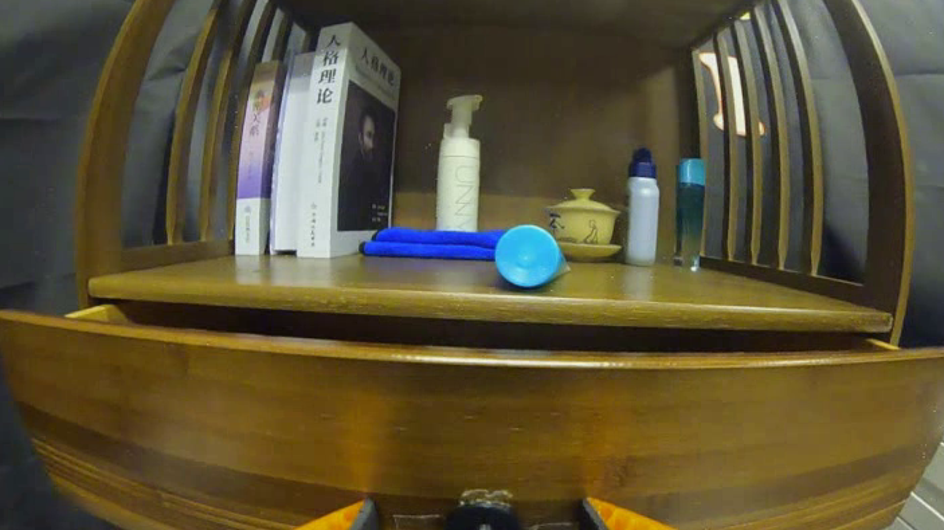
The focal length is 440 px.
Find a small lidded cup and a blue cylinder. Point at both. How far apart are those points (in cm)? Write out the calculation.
Small lidded cup: pixel (583, 220), depth ≈ 40.6 cm
Blue cylinder: pixel (528, 255), depth ≈ 20.2 cm
Gap across the image ≈ 11.0 cm
Depth gap = 40.6 − 20.2 = 20.4 cm
Straight-line distance = √(gap across the image² + depth gap²) = √(11.0² + 20.4²) = 23.2 cm
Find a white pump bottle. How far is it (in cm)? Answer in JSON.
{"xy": [458, 168], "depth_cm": 41.6}
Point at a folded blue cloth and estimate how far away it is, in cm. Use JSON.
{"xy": [430, 238], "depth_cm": 38.6}
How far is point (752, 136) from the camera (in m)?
0.346
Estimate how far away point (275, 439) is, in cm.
13.7
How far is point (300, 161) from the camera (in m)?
0.351
